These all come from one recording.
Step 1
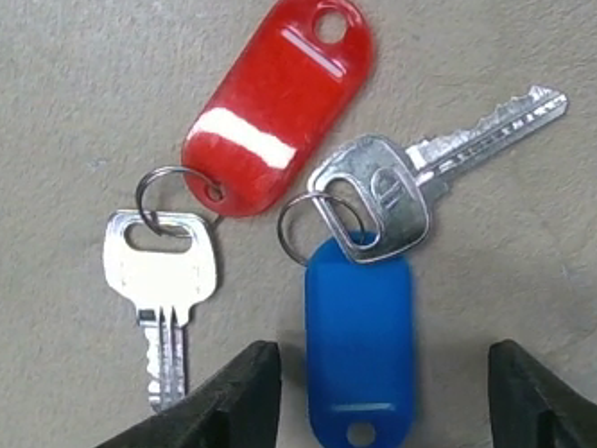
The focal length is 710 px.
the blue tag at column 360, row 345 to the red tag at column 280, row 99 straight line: 5 centimeters
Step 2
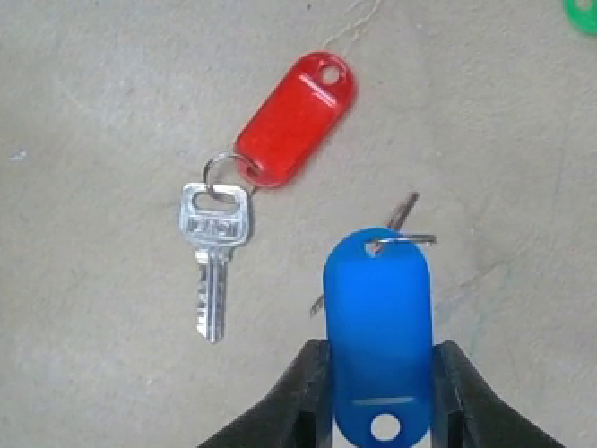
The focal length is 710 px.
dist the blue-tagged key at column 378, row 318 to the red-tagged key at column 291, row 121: 10 centimeters
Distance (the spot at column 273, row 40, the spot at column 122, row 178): 7 centimeters
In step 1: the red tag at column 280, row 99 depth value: 14 centimeters
